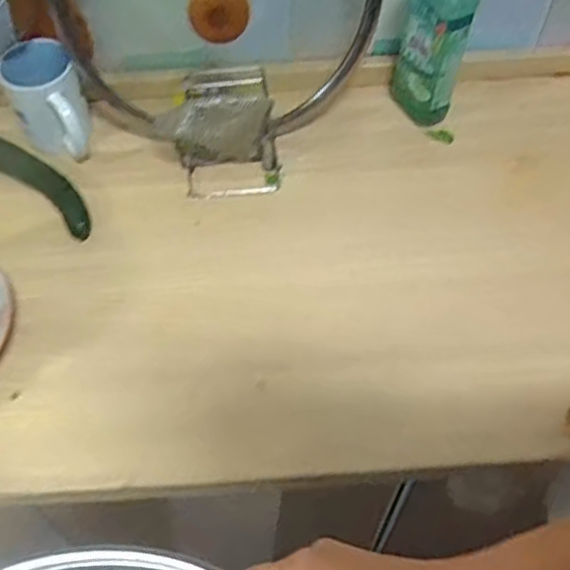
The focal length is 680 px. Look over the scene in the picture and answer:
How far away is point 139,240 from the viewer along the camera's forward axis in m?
0.695

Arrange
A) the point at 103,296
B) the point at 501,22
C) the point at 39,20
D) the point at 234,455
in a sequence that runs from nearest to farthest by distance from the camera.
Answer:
the point at 234,455 → the point at 103,296 → the point at 39,20 → the point at 501,22

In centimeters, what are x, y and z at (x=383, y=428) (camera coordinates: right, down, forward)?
(8.5, 12.4, 58.6)

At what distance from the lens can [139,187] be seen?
731 mm

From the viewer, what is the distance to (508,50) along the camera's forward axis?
0.819 meters

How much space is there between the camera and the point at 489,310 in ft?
2.159

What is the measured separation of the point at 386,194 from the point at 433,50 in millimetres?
152

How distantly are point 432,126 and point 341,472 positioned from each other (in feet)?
1.364

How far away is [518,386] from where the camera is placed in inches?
24.22

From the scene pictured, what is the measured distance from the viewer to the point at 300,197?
72.9cm

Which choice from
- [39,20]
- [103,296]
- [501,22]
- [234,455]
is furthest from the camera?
[501,22]

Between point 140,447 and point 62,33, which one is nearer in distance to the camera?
point 140,447

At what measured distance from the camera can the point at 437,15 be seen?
67.5 cm

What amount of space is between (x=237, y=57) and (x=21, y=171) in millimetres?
277

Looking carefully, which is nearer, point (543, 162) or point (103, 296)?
point (103, 296)

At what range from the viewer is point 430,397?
1.983 feet

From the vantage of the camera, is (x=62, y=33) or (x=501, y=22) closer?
(x=62, y=33)

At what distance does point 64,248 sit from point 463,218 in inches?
16.36

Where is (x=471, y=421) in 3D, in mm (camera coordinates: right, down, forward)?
(162, 118, 592)

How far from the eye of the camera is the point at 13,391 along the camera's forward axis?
60.3cm

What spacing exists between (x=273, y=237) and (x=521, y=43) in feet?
1.359

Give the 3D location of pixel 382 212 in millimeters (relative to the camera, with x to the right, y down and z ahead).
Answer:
(103, -76, 720)

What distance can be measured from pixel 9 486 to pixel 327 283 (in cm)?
34.6
